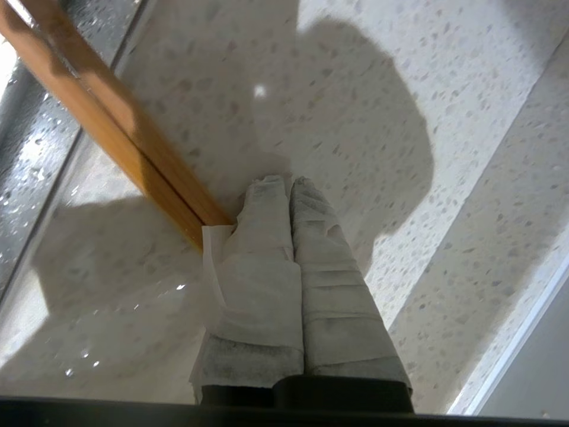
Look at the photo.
Input: Does the spot at (354, 76) appear closer to the camera than the spot at (515, 303) in this picture? Reply YES or NO.
Output: YES
Input: Does the spot at (73, 376) appear closer to the camera than the spot at (416, 161) in this picture? Reply YES or NO.
Output: YES
Input: Does the spot at (302, 136) appear closer to the camera than the spot at (390, 173) in this picture? Reply YES or NO.
Output: YES
Input: Does the spot at (85, 389) appear closer to the camera than the counter seen at (370, 118) in this picture? Reply YES or NO.
Output: YES
Input: Estimate how far the spot at (73, 376) lies from the counter seen at (370, 118) in the physical scene. Answer in a sentence.
Output: I get 13.4 cm.
